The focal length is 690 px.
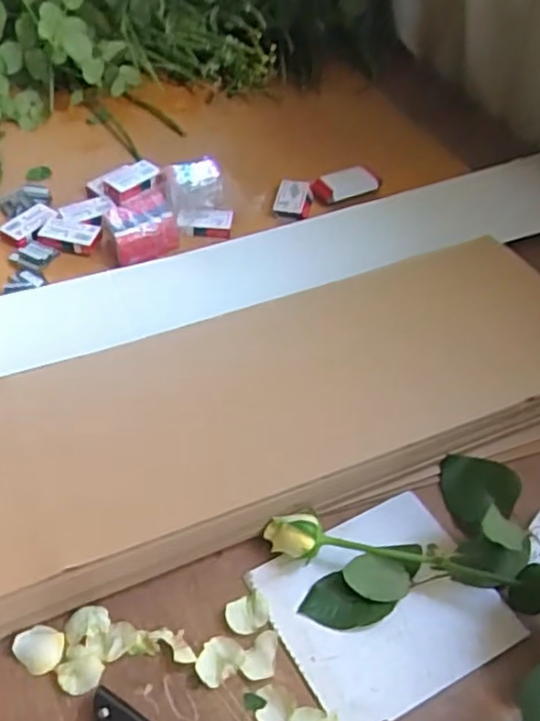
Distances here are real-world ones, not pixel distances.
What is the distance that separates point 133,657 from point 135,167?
626 millimetres

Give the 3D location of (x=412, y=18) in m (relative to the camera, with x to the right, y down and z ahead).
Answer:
(0.232, -0.559, 1.224)

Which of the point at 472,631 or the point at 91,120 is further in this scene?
the point at 91,120

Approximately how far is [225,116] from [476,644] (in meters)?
0.86

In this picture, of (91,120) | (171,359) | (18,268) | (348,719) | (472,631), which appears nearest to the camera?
(348,719)

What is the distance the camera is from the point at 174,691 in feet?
1.61

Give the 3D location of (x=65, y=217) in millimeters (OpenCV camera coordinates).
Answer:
(-253, -174, 855)

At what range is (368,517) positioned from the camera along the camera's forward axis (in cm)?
60.1

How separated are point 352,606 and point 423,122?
84.4 cm

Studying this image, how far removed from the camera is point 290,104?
1131mm

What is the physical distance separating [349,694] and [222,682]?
0.10m

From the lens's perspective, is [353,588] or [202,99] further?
[202,99]

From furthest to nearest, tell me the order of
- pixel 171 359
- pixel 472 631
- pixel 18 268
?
1. pixel 18 268
2. pixel 171 359
3. pixel 472 631

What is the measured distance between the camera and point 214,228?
85.9 cm

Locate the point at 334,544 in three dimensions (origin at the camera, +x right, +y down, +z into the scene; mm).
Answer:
(53, 153, 559)

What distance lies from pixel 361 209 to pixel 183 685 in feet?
2.03

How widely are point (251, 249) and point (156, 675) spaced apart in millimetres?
509

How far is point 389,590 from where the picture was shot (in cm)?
54.0

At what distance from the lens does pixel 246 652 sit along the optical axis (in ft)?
1.67

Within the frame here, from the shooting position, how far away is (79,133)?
1.03m

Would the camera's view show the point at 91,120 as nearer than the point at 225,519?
No

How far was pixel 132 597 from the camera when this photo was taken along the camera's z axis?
0.54 meters

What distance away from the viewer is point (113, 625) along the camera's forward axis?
1.703 feet
